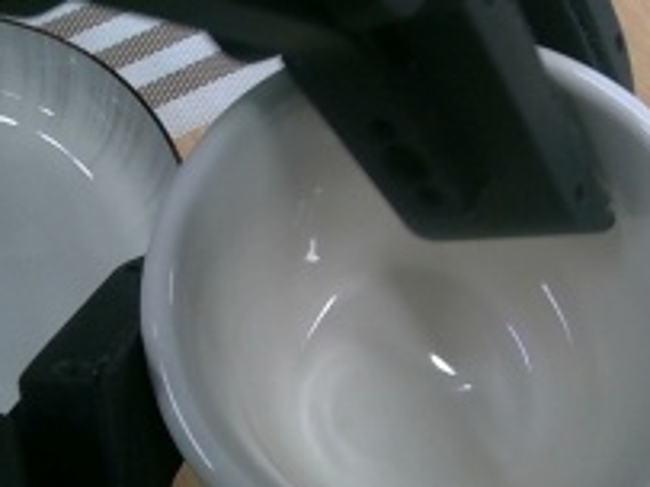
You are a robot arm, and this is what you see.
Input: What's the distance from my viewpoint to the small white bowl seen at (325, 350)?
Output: 96 millimeters
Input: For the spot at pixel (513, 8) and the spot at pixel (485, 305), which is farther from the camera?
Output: The spot at pixel (485, 305)
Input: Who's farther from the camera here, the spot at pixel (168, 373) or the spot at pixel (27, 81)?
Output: The spot at pixel (27, 81)
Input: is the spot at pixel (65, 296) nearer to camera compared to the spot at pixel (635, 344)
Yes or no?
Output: No
